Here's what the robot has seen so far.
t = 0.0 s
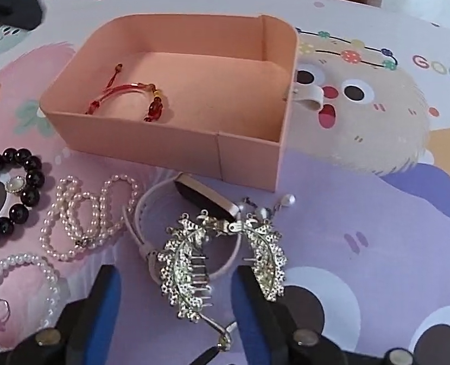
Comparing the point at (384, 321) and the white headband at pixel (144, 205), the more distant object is the white headband at pixel (144, 205).
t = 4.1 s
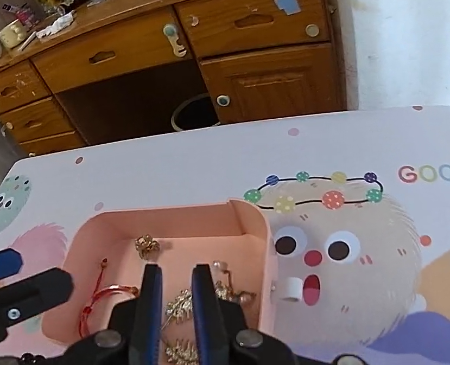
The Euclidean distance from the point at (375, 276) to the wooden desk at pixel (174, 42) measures seventy centimetres.
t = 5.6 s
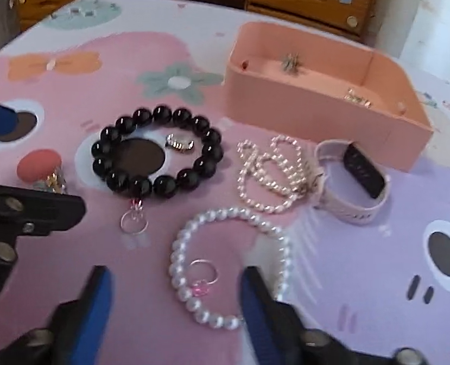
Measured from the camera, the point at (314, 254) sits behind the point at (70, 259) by three centimetres.
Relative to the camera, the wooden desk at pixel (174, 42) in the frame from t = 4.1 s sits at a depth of seventy-five centimetres.
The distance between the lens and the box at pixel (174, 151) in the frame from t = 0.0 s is twenty-one centimetres.
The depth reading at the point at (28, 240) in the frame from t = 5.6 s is seventeen centimetres.
